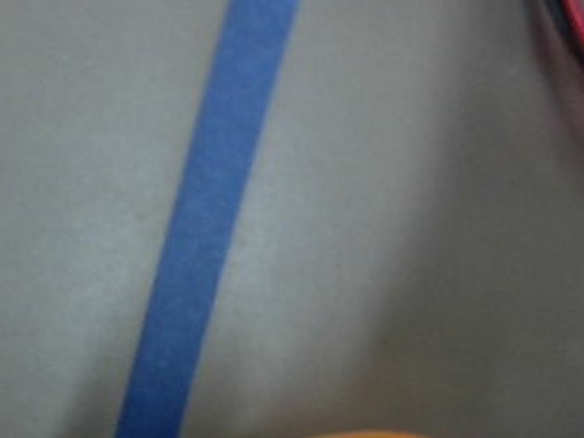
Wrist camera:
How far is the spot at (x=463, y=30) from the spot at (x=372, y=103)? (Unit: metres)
0.018
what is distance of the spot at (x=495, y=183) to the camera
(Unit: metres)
0.136
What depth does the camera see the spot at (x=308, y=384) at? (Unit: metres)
0.142
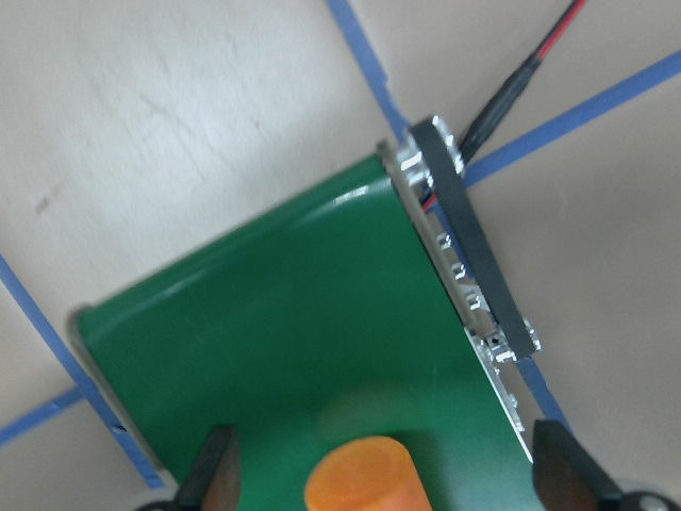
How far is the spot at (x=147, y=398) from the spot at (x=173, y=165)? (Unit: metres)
0.123
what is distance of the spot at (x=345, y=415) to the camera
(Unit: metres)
0.216
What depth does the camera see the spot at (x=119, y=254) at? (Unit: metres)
0.282
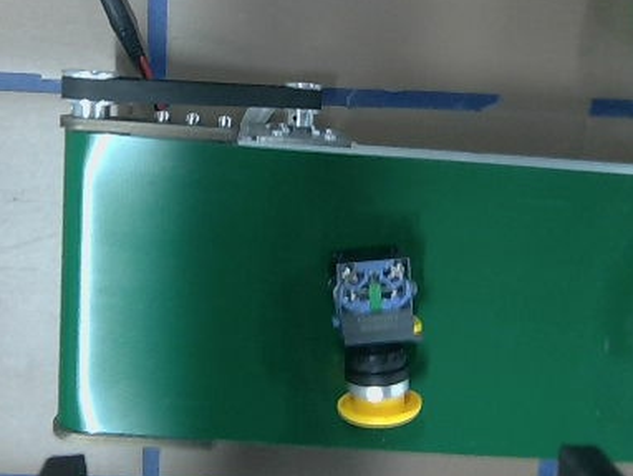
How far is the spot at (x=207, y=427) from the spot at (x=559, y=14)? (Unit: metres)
0.284
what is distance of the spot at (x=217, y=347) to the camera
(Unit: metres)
0.371
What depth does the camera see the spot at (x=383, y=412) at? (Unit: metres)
0.368
